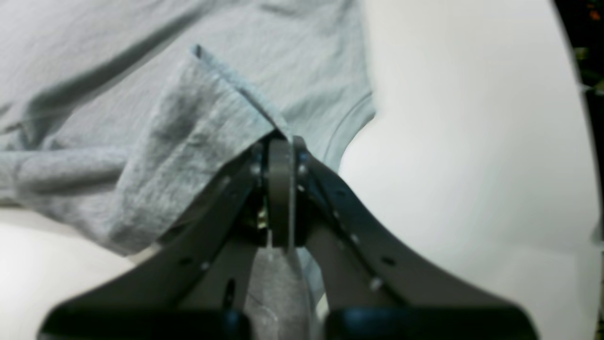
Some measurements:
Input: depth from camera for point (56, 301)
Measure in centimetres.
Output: 21.6 centimetres
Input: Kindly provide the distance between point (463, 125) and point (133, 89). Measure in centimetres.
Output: 36.7 centimetres
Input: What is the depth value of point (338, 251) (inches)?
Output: 2.9 inches
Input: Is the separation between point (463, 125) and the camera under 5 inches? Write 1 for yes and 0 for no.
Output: 0
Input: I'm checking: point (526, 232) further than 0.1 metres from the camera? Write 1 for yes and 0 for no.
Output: 1
